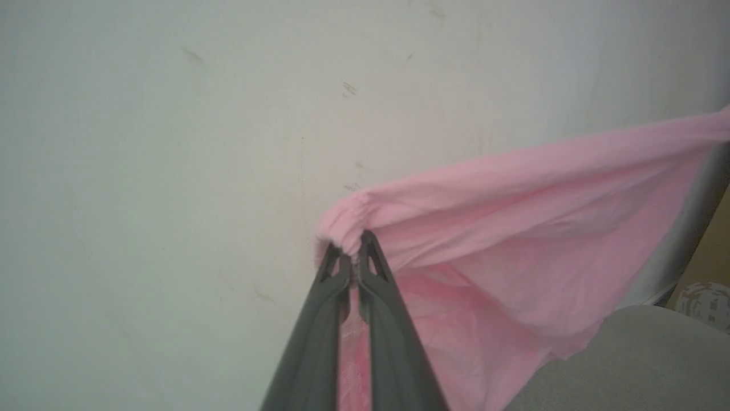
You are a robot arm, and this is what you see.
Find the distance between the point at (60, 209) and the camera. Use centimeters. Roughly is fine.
21 cm
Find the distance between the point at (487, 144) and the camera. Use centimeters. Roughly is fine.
32 cm
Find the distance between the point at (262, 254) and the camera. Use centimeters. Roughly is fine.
27 cm
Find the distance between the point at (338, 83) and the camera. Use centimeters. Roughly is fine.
24 cm
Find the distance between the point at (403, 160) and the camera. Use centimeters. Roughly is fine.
29 cm
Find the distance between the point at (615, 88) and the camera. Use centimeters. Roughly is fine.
36 cm
